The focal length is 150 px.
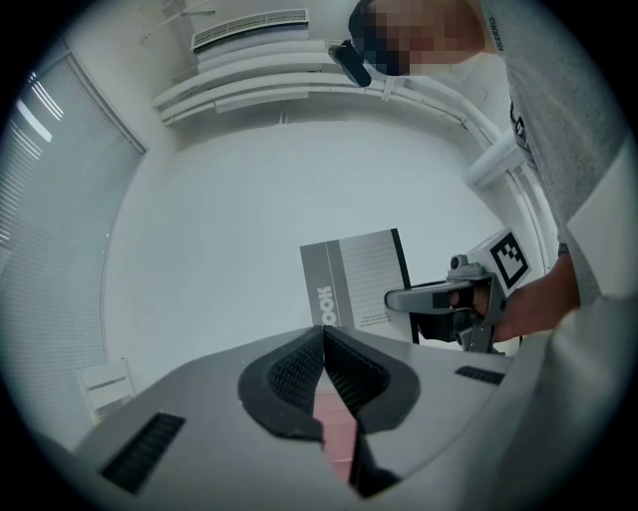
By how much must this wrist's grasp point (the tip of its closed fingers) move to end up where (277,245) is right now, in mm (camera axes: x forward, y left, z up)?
(661, 226, 85)

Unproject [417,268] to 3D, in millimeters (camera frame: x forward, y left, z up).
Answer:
(750, -544, -100)

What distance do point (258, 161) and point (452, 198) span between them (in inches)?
60.11

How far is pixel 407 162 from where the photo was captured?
1.023 meters

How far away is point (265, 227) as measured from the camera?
803 mm

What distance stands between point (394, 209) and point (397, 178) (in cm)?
29.4

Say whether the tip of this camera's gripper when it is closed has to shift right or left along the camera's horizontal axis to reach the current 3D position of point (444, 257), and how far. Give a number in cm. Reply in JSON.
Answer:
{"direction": "right", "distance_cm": 76.0}

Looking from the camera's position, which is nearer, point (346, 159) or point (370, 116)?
point (346, 159)

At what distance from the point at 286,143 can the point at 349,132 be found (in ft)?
1.855

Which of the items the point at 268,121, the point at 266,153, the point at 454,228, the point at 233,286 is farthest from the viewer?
the point at 268,121

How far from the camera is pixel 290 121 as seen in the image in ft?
3.887

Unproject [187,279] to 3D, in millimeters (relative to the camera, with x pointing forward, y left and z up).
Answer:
(666, 721, -160)

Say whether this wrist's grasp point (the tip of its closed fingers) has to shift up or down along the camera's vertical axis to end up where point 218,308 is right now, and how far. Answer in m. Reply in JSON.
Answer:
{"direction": "down", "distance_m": 0.232}

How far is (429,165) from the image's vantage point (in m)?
1.033

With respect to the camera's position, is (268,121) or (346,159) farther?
(268,121)

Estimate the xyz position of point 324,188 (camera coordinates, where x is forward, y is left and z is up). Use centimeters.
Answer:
(90.6, -3.3, 39.5)

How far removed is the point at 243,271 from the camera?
0.709 m

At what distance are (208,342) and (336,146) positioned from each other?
1.523 meters

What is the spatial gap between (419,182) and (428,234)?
0.442m

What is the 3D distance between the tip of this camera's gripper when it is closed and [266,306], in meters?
0.641

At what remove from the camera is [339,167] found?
3.188 feet

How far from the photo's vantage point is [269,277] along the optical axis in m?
0.710

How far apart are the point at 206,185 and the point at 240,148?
1.461 feet

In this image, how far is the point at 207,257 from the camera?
0.718m

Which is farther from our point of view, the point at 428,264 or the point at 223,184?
the point at 223,184

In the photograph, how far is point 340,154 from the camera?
1018 mm

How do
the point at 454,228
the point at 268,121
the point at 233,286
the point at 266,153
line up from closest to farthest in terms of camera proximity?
the point at 233,286 → the point at 454,228 → the point at 266,153 → the point at 268,121
